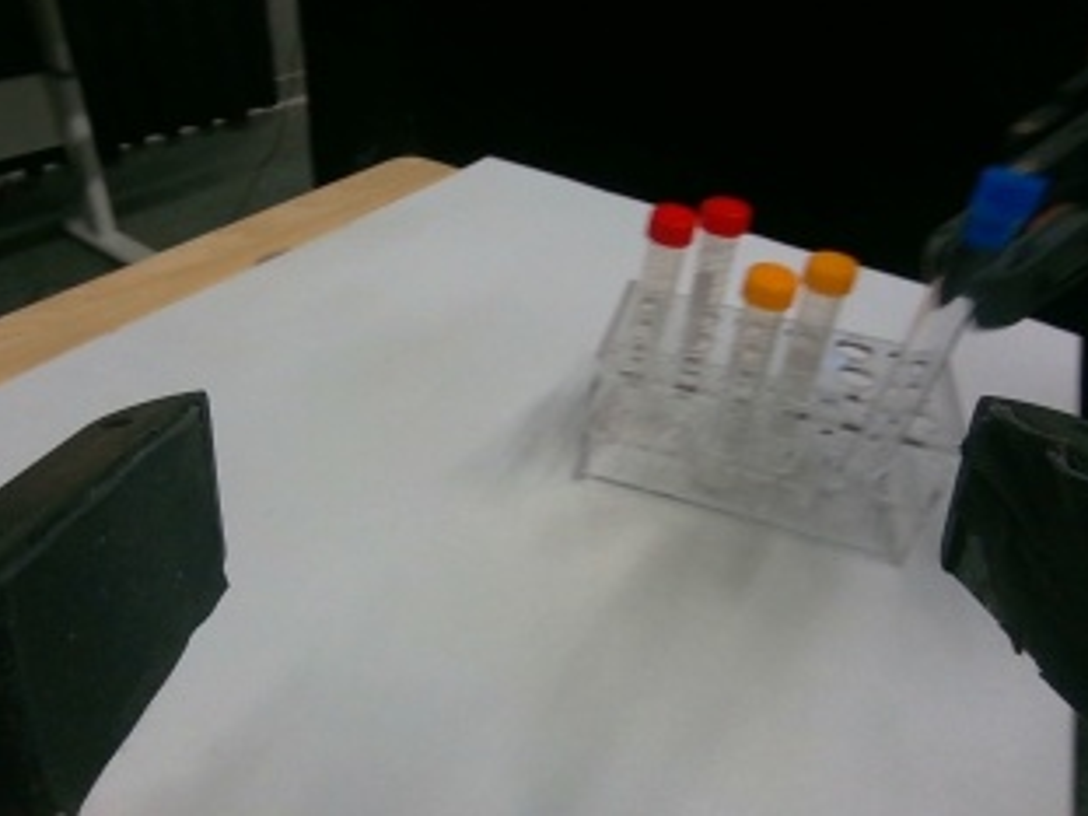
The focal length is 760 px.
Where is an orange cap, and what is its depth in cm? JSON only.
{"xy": [771, 285], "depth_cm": 29.7}
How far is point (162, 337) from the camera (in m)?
0.445
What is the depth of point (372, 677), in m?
0.280
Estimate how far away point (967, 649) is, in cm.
30.9
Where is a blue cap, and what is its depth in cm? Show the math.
Location: (1009, 197)
Edges: (990, 249), (1016, 173)
Apparent span = √((1016 - 990)² + (249 - 173)²) = 80 px
Physical span ≈ 2.2 cm
Depth = focal length · physical span / apparent span = 760 · 2.2 / 80 = 20.9 cm
